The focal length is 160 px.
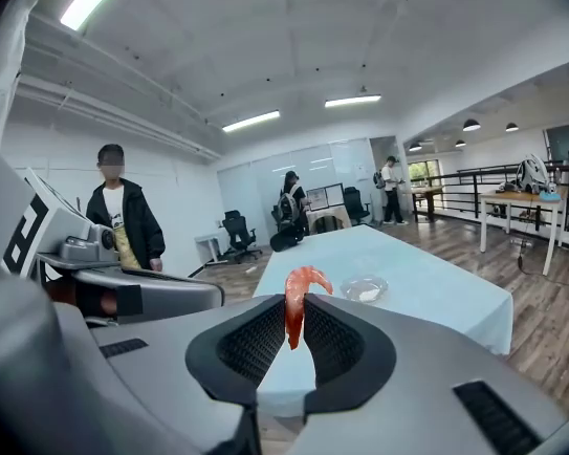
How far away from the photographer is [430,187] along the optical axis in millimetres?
2710

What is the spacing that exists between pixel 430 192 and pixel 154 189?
5451mm

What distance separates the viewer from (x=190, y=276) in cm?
286.9

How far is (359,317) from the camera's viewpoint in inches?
2.63

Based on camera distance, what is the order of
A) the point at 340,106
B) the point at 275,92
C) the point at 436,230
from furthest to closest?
the point at 340,106
the point at 275,92
the point at 436,230

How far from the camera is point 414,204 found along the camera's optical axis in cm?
292.6

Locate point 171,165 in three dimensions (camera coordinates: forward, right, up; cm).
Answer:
(267.8, -225.5, 118.2)

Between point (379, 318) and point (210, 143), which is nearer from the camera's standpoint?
point (379, 318)

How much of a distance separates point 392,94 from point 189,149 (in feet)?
15.989

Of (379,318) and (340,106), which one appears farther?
(340,106)

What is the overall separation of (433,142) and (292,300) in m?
5.302

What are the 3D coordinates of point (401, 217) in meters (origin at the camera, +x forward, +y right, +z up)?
(3.077, 2.676, 0.195)

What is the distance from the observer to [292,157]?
138.13 inches

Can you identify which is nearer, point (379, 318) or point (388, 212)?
point (379, 318)

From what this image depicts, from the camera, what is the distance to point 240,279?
8.573 ft

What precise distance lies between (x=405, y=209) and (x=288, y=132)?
134.26 inches

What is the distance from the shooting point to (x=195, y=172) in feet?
10.888

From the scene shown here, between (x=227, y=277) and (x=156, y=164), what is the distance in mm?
2417

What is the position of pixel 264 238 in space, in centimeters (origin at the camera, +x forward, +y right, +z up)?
(394.5, -49.4, -27.5)

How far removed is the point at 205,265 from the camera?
3342 millimetres

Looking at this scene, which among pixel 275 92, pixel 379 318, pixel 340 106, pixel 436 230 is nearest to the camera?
pixel 379 318

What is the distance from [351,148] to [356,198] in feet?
4.143

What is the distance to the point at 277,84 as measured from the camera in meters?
2.422
